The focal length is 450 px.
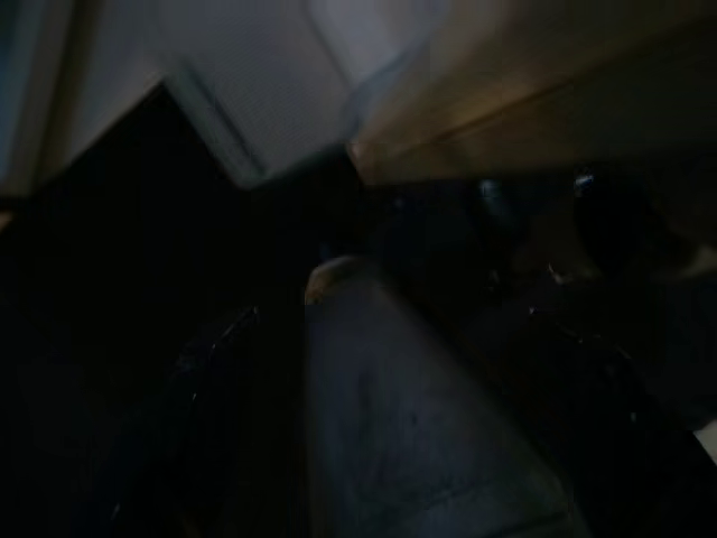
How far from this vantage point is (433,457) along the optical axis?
0.087 metres

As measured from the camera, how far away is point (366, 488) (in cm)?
9.7

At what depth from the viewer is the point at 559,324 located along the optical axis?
99 millimetres

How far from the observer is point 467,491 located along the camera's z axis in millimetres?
79

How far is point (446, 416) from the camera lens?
96 mm

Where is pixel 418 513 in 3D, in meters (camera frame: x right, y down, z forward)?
(0.012, 0.049, 0.088)

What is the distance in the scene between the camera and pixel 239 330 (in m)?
0.098

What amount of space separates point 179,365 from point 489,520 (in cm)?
6.3

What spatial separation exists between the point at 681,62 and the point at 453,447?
0.298ft

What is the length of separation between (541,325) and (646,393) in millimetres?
31

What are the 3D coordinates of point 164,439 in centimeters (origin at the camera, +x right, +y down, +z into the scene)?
(-3.0, 2.6, 6.7)

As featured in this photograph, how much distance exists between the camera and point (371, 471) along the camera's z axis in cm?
10.0

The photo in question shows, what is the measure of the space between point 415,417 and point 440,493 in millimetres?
20

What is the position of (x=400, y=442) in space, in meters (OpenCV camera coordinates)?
(0.009, 0.038, 0.098)

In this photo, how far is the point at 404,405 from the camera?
0.105 meters

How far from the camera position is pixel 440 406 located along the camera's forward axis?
99 mm

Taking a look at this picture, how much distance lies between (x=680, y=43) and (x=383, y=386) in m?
0.100
